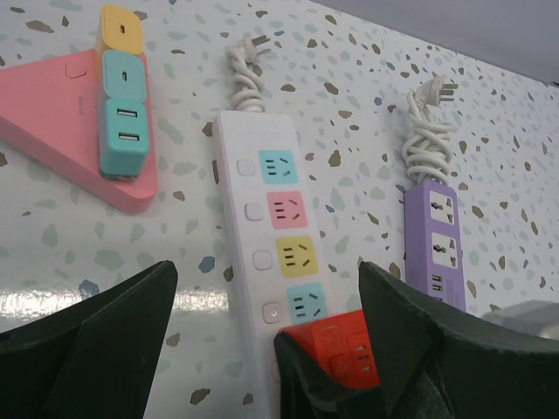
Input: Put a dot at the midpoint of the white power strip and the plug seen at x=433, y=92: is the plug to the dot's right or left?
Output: Right.
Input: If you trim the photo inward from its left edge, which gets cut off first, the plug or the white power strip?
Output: The white power strip.
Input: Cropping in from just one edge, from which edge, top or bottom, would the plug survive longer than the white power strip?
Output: Bottom.
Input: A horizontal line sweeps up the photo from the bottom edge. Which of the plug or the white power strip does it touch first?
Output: The white power strip.
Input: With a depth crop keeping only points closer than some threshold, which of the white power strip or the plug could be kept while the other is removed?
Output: The white power strip.
